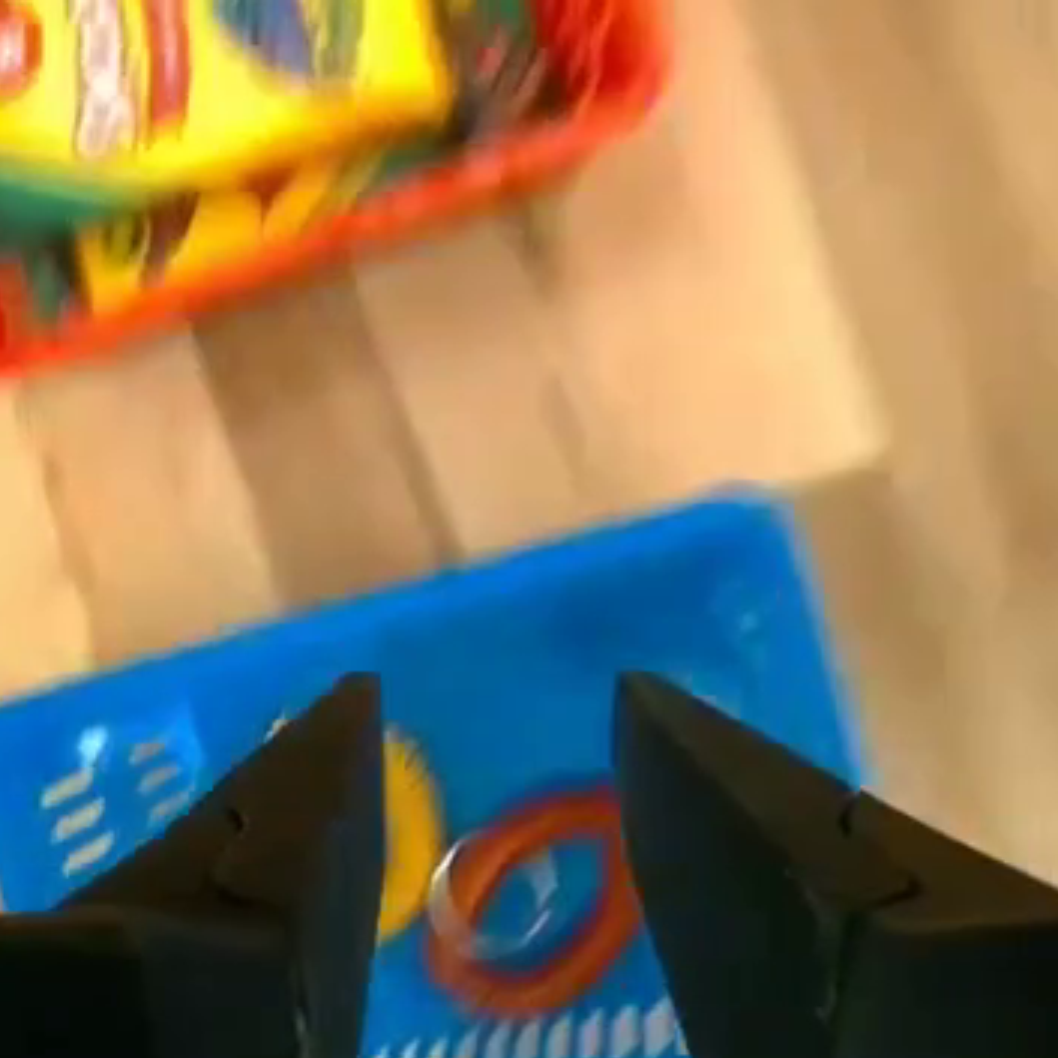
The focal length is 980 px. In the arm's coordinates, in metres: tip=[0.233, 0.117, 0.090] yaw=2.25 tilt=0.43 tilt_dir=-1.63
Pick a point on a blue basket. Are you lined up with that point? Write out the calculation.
Blue basket: pixel (666, 594)
Going straight down, the gripper lands at: (627, 594)
Gap right in the image ≈ 0.008 m
Gap up in the image ≈ 0.000 m
Image right, in the arm's axes = (cos(yaw), sin(yaw)) = (cos(2.25), sin(2.25)) = (-0.628, 0.778)
Image up, in the arm's axes = (-sin(yaw), cos(yaw)) = (-0.778, -0.628)
Move = gap right × image right + gap up × image up = 0.008 × (-0.628, 0.778) + 0.000 × (-0.778, -0.628) = (-0.005, 0.006) m
Target = tip + move = (0.233, 0.117) + (-0.005, 0.006) = (0.228, 0.123) m
Length of the move = √((-0.005)² + 0.006²) = 0.008 m
Lined up (within 0.02 m)? 0.008 < 0.02, so yes
